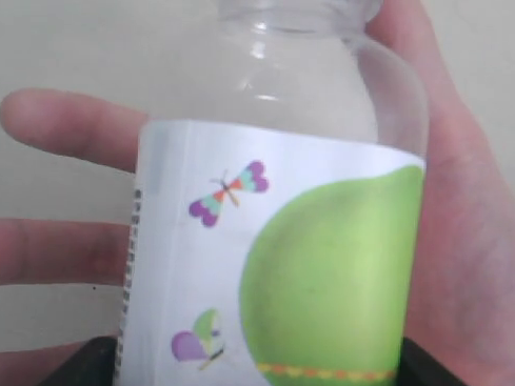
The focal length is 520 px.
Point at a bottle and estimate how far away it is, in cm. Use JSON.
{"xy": [281, 176], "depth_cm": 8.4}
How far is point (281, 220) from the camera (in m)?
0.084
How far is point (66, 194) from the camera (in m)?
0.203
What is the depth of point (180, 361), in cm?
8.6
